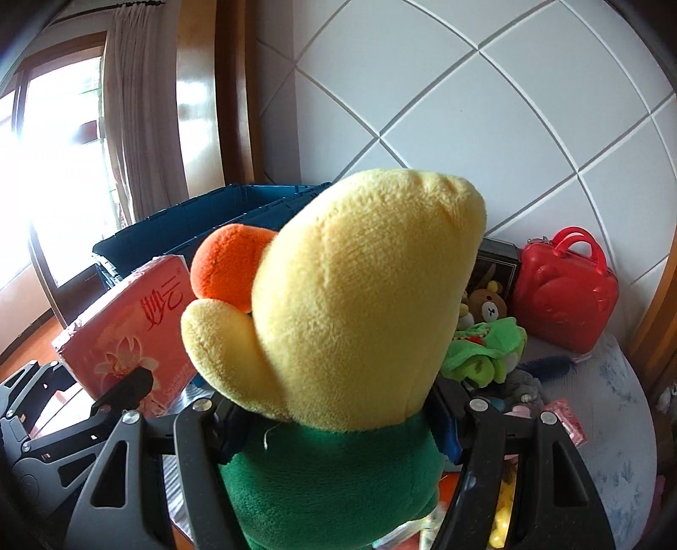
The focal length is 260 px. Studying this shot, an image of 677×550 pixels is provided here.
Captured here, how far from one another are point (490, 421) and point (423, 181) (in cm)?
7.7

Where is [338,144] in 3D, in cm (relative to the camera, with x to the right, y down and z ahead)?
(0.2, -46.0, 75.8)

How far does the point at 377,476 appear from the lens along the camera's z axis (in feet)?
0.242

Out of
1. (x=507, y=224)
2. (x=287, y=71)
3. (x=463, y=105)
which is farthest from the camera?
(x=287, y=71)

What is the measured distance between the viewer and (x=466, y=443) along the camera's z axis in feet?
0.207

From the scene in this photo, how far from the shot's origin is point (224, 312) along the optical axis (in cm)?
7.7

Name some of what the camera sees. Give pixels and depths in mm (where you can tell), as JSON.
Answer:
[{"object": "green shirt", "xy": [331, 481], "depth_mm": 73}, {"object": "brown bear toy", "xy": [486, 305], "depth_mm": 531}, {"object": "red bear-shaped case", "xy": [567, 292]}, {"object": "crate", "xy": [202, 220], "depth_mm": 750}, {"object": "tissue pack", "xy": [126, 334]}]

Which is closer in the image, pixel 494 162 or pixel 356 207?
pixel 356 207

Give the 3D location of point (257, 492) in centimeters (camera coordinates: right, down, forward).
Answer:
(-3.0, 7.7, 7.1)

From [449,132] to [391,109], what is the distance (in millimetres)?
180

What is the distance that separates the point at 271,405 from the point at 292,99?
3.174 ft

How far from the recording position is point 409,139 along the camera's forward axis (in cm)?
64.7

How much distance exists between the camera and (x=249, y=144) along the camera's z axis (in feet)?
2.576

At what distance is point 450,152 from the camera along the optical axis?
610 millimetres

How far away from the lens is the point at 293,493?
7.1cm

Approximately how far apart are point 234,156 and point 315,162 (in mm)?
322

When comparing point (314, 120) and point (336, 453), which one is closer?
point (336, 453)

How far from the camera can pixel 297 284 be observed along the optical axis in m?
0.069
